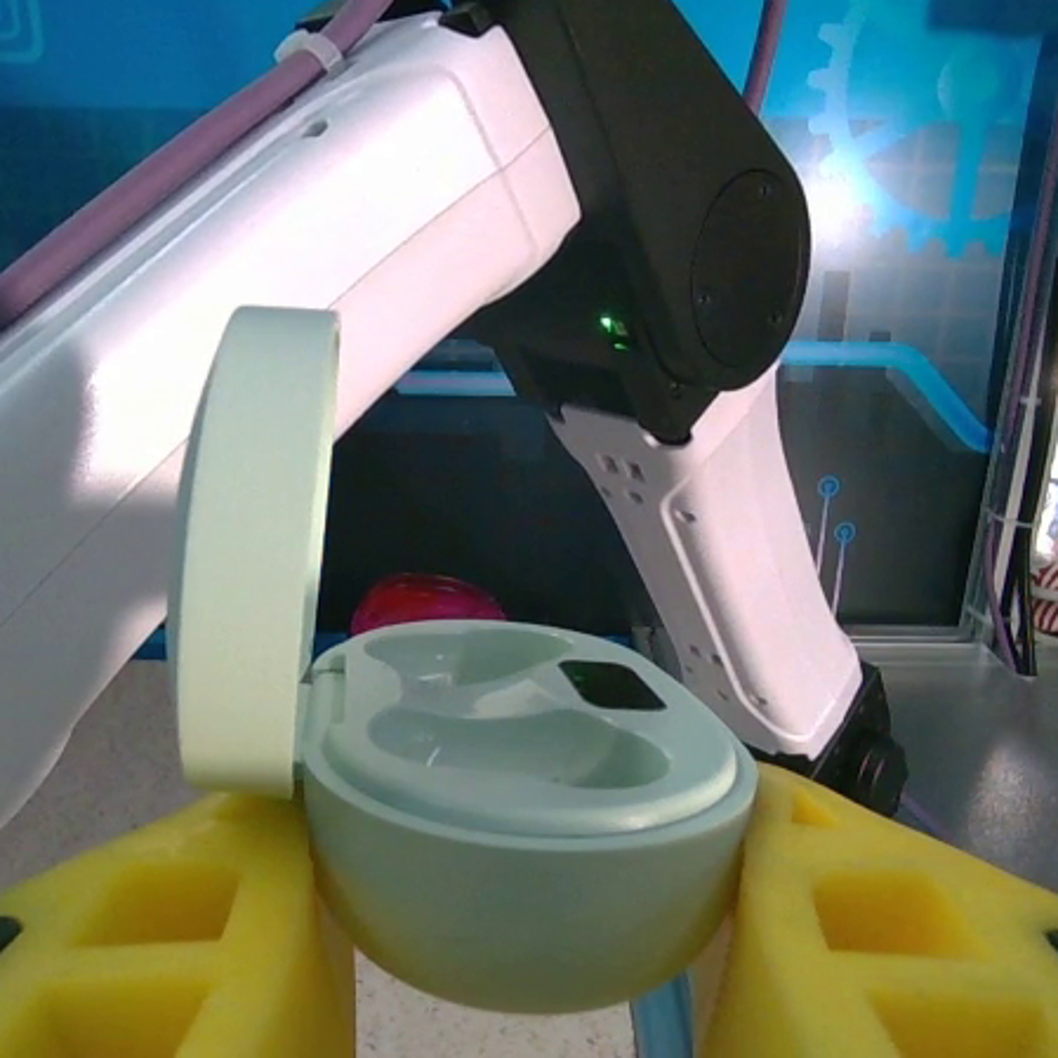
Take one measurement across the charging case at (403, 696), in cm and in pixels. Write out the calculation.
Physical size ≈ 5.6 cm
Opposite edges: (187, 468), (670, 977)
Size in pixels = sqrt((670 - 187)^2 + (977 - 468)^2) = 702 px
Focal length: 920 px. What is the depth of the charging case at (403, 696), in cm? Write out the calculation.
Distance = focal length * physical size / size in pixels = 920 * 5.6 / 702 = 7.3 cm
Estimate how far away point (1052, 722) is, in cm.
64.3
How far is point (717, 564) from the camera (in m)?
0.305
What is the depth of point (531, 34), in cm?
18.4
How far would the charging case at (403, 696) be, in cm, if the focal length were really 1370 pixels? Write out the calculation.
Distance = focal length * physical size / size in pixels = 1370 * 5.6 / 702 = 10.9 cm
